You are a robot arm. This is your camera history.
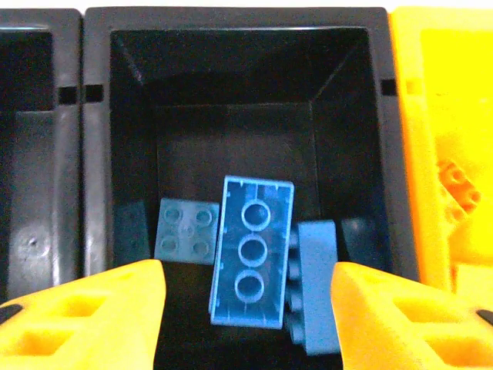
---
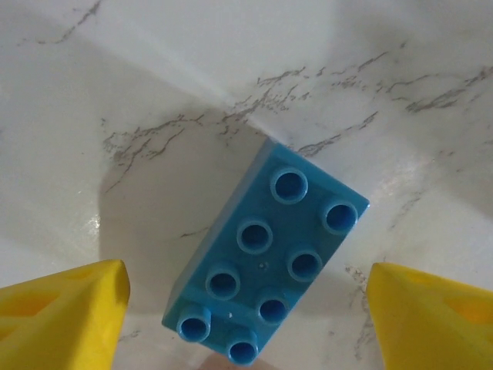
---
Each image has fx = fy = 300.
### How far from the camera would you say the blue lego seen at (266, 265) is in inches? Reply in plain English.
Approximately 3.2 in.

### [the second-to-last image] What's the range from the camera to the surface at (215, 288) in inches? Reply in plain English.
It's 5.2 in away.

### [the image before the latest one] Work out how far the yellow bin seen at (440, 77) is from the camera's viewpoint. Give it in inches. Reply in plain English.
Somewhere near 6.6 in.

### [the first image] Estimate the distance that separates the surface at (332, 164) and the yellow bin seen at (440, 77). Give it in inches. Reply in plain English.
Roughly 3.1 in.

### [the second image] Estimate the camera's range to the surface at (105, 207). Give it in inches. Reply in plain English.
Somewhere near 3.9 in.

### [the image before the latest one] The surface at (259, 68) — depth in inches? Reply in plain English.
About 5.7 in.

